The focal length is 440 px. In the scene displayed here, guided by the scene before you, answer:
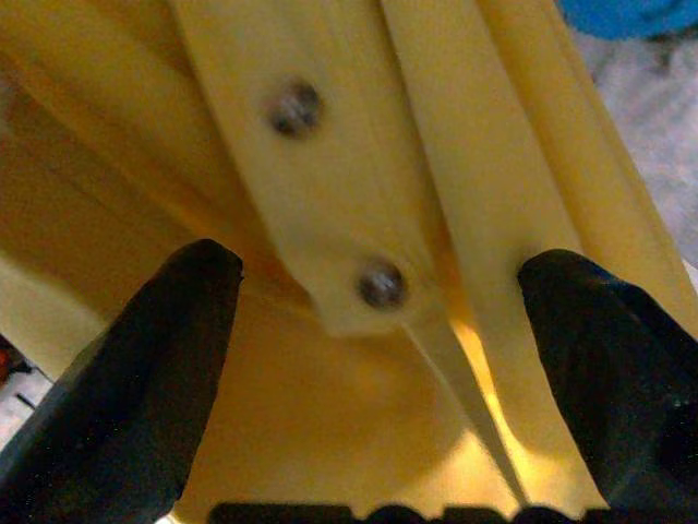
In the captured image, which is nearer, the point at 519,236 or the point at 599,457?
the point at 599,457

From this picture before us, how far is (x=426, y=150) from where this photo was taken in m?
0.086

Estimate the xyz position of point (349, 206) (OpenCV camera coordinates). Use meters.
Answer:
(0.000, -0.010, 0.084)

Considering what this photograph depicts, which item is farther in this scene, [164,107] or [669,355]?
[164,107]

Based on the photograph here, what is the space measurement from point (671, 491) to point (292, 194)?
0.074m

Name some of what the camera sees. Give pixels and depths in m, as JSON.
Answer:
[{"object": "button strip", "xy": [338, 197], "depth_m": 0.083}]

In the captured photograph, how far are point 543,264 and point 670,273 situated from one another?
52 mm

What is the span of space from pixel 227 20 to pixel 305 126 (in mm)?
23

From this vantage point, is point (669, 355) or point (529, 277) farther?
point (529, 277)

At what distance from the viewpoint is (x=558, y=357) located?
82mm

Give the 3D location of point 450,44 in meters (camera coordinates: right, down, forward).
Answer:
(0.020, -0.041, 0.084)

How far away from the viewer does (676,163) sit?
0.751m

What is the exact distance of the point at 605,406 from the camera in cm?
6.9

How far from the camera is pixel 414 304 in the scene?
0.091m

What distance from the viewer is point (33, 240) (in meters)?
0.082

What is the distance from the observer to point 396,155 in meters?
0.084

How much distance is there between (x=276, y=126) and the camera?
0.264 ft

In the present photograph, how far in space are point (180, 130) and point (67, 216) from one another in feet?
0.092
